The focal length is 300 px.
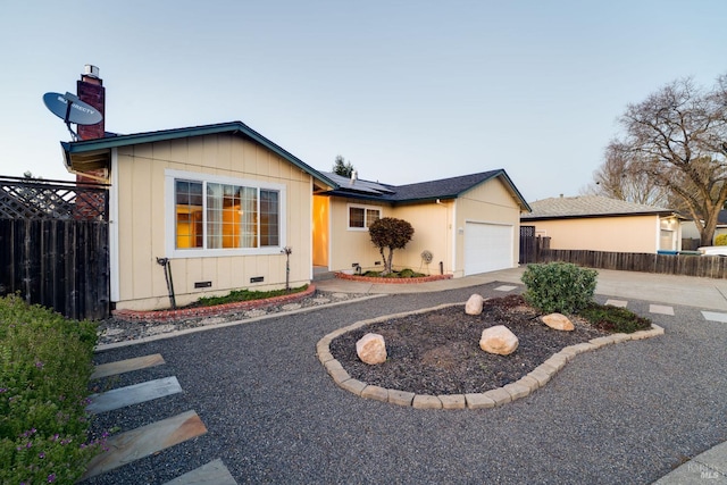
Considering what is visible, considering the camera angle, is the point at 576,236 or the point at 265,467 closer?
the point at 265,467

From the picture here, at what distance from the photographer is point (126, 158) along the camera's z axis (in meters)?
5.54

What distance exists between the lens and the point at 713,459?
6.89 feet

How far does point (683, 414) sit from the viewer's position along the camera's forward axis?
2.68 metres

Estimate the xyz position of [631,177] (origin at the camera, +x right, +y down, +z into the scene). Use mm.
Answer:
(22594, -5469, 25078)

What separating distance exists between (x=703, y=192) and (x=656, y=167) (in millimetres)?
3002

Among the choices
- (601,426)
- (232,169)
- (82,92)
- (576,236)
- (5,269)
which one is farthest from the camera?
(576,236)

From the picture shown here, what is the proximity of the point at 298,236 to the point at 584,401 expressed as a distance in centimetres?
664

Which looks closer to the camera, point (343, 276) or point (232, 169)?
point (232, 169)

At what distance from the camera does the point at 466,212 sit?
11.1m

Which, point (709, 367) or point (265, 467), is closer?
point (265, 467)

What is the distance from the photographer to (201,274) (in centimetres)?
646

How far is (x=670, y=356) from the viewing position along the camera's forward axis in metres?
4.00

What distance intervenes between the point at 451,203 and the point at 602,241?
1181cm

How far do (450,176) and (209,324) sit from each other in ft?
41.0

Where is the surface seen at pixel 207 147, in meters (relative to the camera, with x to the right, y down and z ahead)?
(-3.44, -2.10, 6.55)

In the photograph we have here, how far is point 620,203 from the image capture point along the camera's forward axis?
17.6 m

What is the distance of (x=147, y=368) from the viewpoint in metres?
3.54

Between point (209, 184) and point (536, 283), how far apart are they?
6.99 metres

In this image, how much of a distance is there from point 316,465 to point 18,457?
1531 millimetres

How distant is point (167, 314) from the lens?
550cm

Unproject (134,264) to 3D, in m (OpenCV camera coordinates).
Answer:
(-4.38, 0.41, 5.68)

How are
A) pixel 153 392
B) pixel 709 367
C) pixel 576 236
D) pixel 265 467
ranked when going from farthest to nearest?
pixel 576 236 > pixel 709 367 > pixel 153 392 > pixel 265 467
